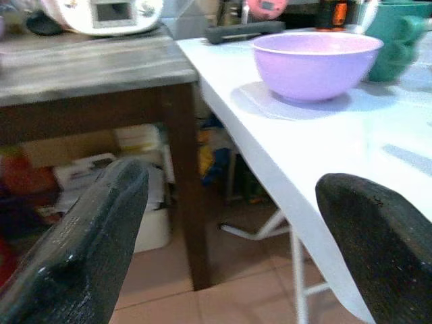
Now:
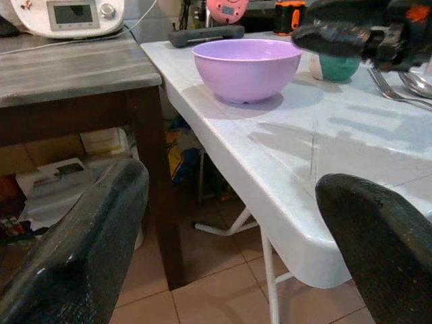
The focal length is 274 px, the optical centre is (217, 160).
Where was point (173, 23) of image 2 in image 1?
[210, 20]
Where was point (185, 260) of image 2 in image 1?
[211, 261]
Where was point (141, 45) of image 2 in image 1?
[177, 42]
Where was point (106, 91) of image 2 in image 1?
[140, 87]
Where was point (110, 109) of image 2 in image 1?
[143, 106]
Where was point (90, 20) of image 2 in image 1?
[129, 18]
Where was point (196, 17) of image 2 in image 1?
[234, 14]
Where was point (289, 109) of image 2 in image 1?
[336, 110]
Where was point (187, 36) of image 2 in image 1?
[225, 32]
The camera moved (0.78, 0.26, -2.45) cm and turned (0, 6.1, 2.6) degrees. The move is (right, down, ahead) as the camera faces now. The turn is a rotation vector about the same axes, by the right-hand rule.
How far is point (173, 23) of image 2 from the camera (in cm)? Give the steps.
Same point in image 1: (210, 20)
Lens distortion: small
With the camera's turn undone = (210, 20) rotated by (0, -6.1, -2.6) degrees = (174, 20)
Parallax in y = 20 - 23 = -3 px, too small to triangulate
Estimated depth ≈ 110.3 cm
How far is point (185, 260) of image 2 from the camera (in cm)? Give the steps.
Same point in image 1: (211, 261)
Lens distortion: small
With the camera's turn undone = (211, 261) rotated by (0, -6.1, -2.6) degrees = (186, 263)
Parallax in y = 263 - 260 = 3 px, too small to triangulate
Estimated depth ≈ 100.1 cm
